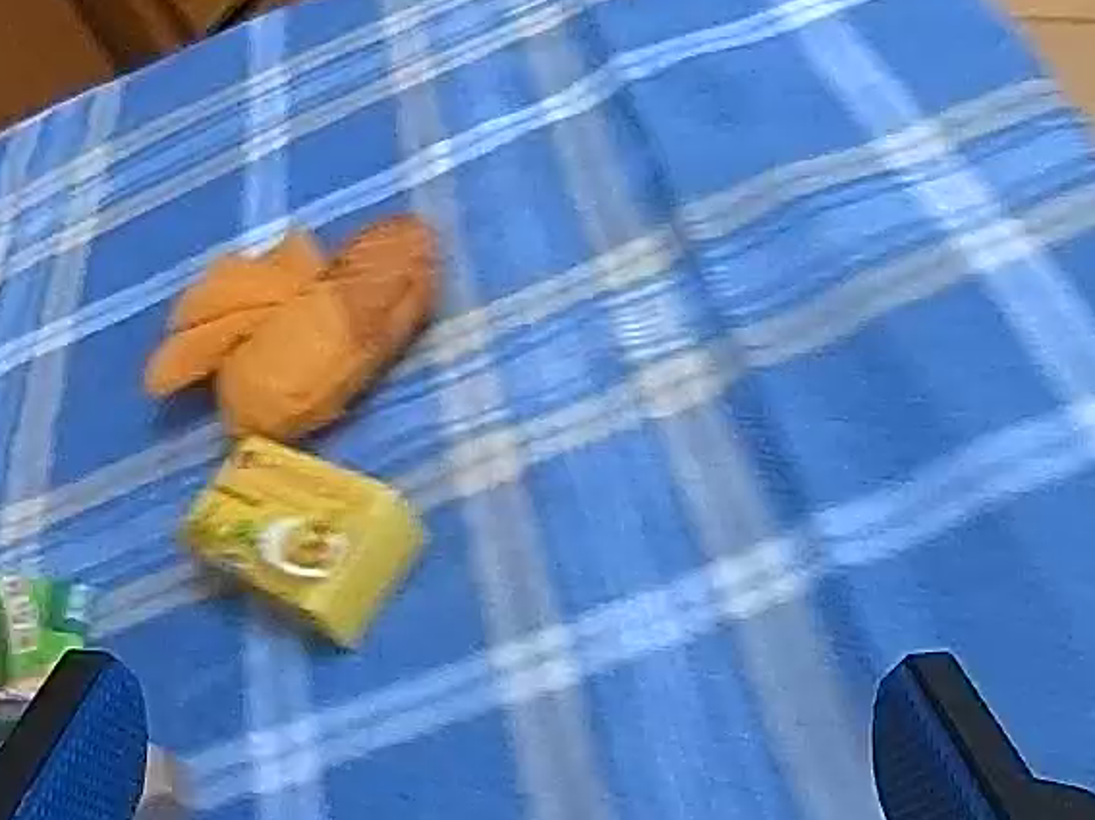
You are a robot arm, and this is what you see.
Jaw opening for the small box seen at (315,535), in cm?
2.7 centimetres.
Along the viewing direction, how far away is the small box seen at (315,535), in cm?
20.8 centimetres.
